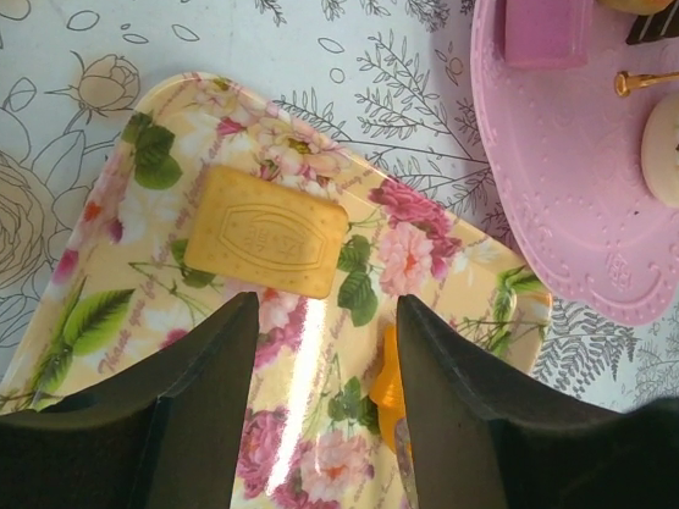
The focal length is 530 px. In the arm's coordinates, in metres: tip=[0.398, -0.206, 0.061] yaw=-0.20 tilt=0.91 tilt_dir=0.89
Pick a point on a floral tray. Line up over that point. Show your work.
Floral tray: at (126, 300)
Going straight down, the gripper lands at: (269, 282)
Offset right in the picture ≈ -0.046 m
Offset up in the picture ≈ -0.004 m
Picture right, in the arm's axes = (cos(yaw), sin(yaw)) = (cos(-0.20), sin(-0.20)) = (0.980, -0.199)
Picture up, in the arm's axes = (-sin(yaw), cos(yaw)) = (0.199, 0.980)
Move = offset right * picture right + offset up * picture up = -0.046 * (0.980, -0.199) + (-0.004) * (0.199, 0.980) = (-0.046, 0.005) m
Target = tip + move = (0.398, -0.206) + (-0.046, 0.005) = (0.352, -0.201) m
Distance to move = sqrt((-0.046)^2 + 0.005^2) = 0.046 m
Lined up before the move (within 0.02 m)? 0.046 >= 0.02, so no
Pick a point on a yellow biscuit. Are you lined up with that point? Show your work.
Yellow biscuit: at (266, 238)
Going straight down, the gripper lands at: (269, 282)
Offset right in the picture ≈ -0.001 m
Offset up in the picture ≈ 0.015 m
Picture right, in the arm's axes = (cos(yaw), sin(yaw)) = (cos(-0.20), sin(-0.20)) = (0.980, -0.199)
Picture up, in the arm's axes = (-sin(yaw), cos(yaw)) = (0.199, 0.980)
Move = offset right * picture right + offset up * picture up = -0.001 * (0.980, -0.199) + 0.015 * (0.199, 0.980) = (0.002, 0.015) m
Target = tip + move = (0.398, -0.206) + (0.002, 0.015) = (0.400, -0.191) m
Distance to move = sqrt(0.002^2 + 0.015^2) = 0.015 m
Lined up (within 0.02 m)? 0.015 < 0.02, so yes
